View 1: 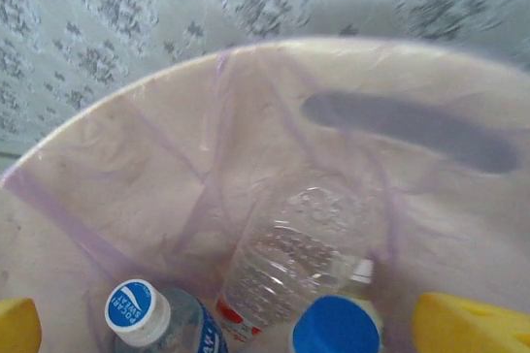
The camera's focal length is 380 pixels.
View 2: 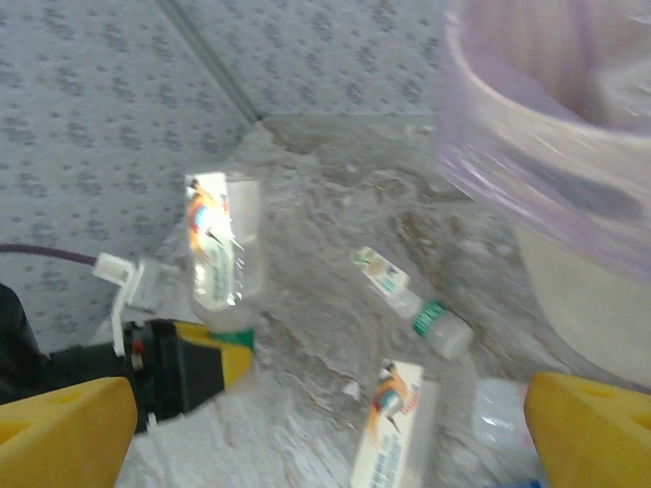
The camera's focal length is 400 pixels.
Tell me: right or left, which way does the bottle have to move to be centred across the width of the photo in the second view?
left
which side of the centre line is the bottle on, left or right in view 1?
left
